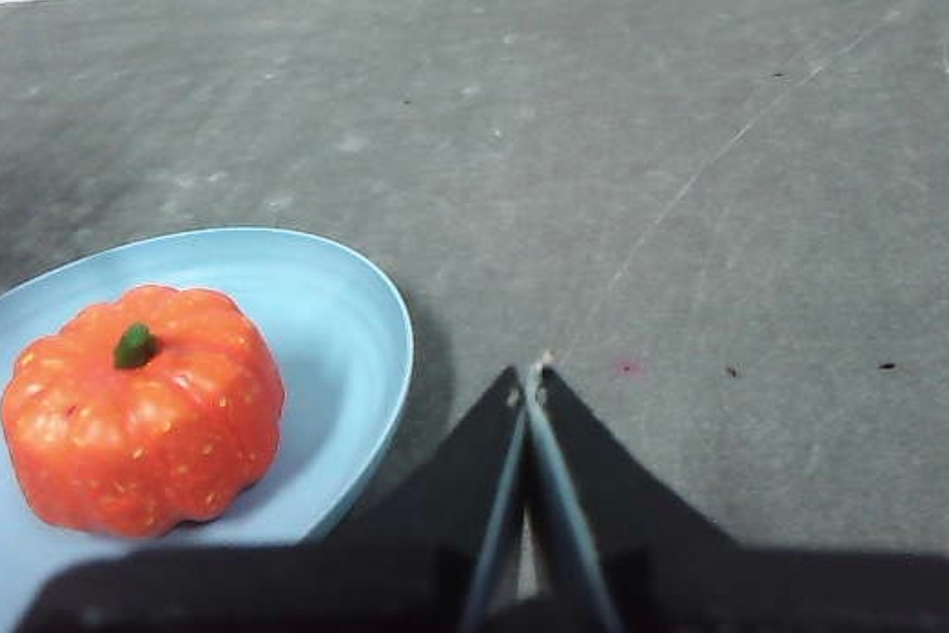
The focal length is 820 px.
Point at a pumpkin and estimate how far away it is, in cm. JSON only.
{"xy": [140, 412], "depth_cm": 23.2}
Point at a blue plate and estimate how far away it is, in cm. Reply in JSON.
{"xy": [329, 314], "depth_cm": 33.5}
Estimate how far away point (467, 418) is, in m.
0.107
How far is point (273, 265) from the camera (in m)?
0.353
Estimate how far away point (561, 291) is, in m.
0.342
